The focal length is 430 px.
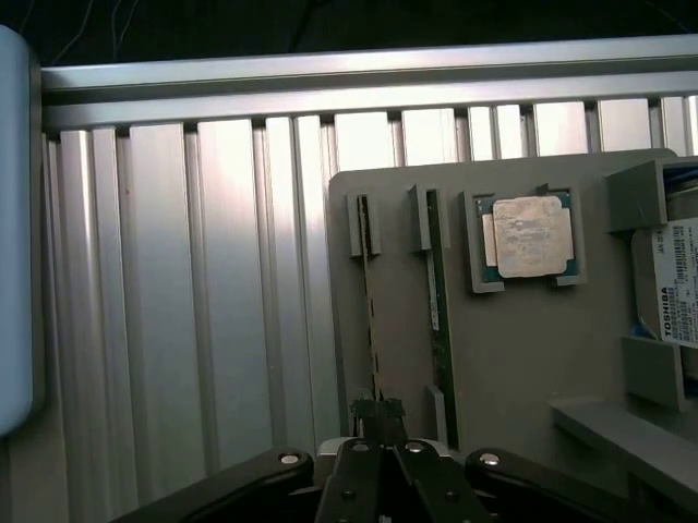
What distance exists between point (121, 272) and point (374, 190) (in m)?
0.154

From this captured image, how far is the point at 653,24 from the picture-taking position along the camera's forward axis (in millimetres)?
1133

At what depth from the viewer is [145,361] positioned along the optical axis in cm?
24.6

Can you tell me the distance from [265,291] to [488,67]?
189 millimetres

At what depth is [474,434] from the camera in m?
0.243

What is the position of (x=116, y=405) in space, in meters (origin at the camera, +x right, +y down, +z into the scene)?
(-0.134, 0.080, 0.245)

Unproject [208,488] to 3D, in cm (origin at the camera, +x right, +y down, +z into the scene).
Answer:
(-2.8, 4.5, 8.6)

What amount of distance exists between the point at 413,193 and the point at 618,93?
148 mm

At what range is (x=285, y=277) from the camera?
25.0cm

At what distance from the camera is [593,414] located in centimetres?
22.7

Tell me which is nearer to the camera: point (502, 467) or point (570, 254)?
point (502, 467)

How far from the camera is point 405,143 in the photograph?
0.254 metres

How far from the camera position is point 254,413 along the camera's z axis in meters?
0.247

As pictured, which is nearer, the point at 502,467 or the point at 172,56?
the point at 502,467

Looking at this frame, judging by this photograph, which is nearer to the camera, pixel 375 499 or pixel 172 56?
pixel 375 499

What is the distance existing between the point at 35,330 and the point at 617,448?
0.287 meters

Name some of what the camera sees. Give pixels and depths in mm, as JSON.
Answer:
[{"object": "ram", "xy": [371, 316], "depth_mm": 239}]

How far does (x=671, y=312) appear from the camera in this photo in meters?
0.215
